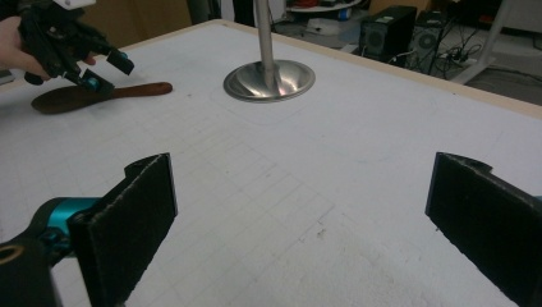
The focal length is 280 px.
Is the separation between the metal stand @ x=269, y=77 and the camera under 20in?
Yes.
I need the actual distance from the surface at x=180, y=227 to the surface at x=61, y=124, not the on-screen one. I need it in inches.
Approx. 11.4in.
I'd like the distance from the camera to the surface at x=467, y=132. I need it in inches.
Approx. 12.2in.
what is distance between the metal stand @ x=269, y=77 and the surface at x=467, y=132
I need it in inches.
Approx. 10.7in.
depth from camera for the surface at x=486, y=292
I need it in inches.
Approx. 7.2in.
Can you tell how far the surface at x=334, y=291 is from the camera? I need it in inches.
Approx. 7.5in.
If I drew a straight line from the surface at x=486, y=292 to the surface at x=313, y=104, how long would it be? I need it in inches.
Approx. 10.6in.
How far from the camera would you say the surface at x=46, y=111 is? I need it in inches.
Approx. 16.6in.
